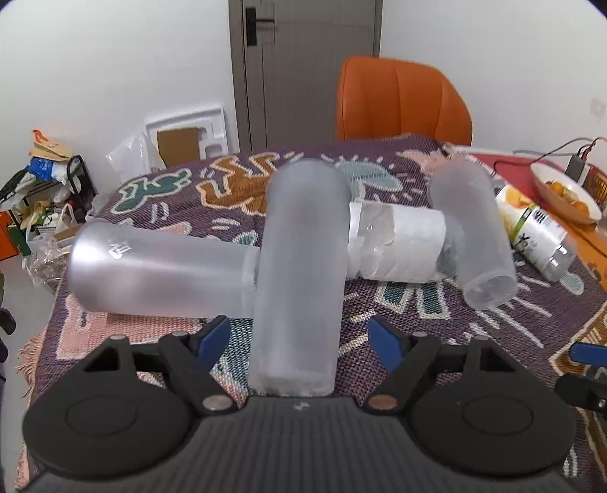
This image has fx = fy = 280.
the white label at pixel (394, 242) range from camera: 201 millimeters.
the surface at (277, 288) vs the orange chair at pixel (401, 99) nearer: The surface at (277, 288).
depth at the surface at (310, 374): 140 millimeters.
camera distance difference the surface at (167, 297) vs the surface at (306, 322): 31 millimeters.
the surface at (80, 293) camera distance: 170 millimeters.
